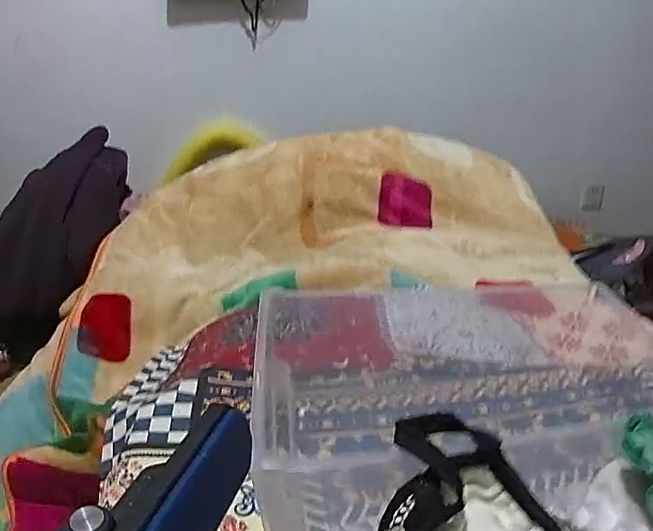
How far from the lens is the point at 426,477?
20.4 cm

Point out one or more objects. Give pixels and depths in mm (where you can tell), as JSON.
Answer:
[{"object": "dark garment", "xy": [48, 238], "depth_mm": 758}, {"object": "clear plastic box", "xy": [458, 375]}, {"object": "beige blanket", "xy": [330, 221], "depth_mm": 755}]

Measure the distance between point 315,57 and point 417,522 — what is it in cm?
146.7

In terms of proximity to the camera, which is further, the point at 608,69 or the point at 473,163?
the point at 608,69

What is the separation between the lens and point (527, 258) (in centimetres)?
73.4

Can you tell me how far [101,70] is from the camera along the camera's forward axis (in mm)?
1418

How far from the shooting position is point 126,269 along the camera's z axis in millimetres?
706

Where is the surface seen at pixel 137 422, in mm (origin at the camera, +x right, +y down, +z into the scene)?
(-138, 107, 343)

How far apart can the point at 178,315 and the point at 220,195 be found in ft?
0.707

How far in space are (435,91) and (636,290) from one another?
2.933 feet

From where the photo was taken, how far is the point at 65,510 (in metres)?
0.431

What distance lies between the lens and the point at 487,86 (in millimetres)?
1541

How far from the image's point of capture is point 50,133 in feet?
4.846

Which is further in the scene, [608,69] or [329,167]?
[608,69]

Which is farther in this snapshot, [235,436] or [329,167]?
[329,167]

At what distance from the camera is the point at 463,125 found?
1.595 meters

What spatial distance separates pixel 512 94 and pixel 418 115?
0.321 meters

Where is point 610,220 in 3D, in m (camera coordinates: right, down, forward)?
(1.078, -0.177, 1.795)
